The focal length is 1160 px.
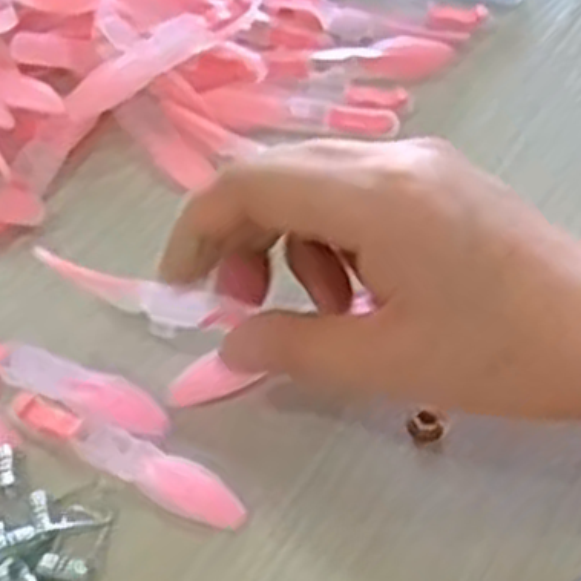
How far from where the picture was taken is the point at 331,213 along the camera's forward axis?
293 mm

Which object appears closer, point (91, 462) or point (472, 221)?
point (472, 221)

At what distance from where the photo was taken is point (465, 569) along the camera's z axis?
31.7cm

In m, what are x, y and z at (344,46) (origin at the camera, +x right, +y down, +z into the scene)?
(0.021, -0.092, 0.445)

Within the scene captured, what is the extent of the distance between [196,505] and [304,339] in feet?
0.199

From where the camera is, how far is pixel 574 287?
289 millimetres

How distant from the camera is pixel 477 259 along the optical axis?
0.288 meters

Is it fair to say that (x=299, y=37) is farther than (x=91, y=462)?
Yes

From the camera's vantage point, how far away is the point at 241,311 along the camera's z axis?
335mm

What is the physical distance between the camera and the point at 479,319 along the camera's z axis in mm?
288

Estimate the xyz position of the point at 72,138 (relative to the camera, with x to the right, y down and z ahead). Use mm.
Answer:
(-75, -52, 413)

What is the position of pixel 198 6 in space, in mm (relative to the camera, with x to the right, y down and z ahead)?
(-33, -104, 438)

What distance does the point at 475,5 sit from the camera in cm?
45.9

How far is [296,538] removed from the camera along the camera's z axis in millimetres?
324

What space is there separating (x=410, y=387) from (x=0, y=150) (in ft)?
0.617

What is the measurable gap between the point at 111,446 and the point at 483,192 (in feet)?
0.431

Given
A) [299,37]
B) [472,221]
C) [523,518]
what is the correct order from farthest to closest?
[299,37] → [523,518] → [472,221]

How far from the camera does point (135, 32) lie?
1.407 feet

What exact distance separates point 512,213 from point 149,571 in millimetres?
140

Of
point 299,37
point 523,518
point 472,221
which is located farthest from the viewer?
point 299,37

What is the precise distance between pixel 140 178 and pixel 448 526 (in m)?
0.174

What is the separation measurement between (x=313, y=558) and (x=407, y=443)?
47 mm

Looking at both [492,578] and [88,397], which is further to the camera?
[88,397]
